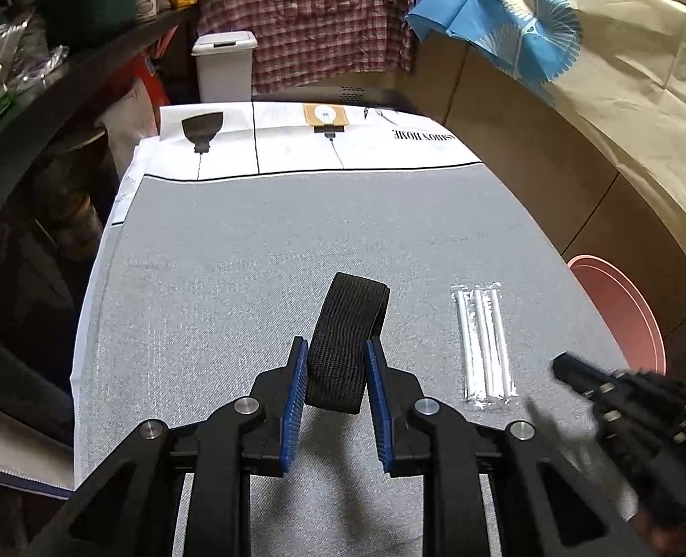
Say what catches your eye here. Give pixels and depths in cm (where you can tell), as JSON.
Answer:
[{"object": "grey tablecloth", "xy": [287, 251], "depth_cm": 26.0}, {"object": "black woven strap", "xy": [346, 343], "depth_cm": 12.6}, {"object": "basin", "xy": [617, 313]}, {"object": "white lidded bin", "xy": [225, 65], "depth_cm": 72.5}]

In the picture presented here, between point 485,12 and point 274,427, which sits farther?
point 485,12

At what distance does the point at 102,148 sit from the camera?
1.217 feet

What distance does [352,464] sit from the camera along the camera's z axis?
16.7 centimetres

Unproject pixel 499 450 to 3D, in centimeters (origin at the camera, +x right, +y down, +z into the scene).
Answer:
(4.0, 4.4, 6.5)

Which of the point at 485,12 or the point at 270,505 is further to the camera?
the point at 485,12

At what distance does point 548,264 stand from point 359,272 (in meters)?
0.21

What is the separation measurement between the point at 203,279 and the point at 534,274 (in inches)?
11.95

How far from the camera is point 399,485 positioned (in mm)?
161

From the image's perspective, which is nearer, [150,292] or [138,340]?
[138,340]

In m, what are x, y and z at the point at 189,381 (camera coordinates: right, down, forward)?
(-0.097, 0.067, 0.179)

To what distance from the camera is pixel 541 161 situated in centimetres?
60.7

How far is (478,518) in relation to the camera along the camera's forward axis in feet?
0.14

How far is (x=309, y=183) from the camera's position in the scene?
1.058 feet

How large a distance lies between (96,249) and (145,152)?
0.17m

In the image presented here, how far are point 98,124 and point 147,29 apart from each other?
0.621 feet

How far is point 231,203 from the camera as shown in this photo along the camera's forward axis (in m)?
0.29

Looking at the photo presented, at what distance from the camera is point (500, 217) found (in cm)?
32.6
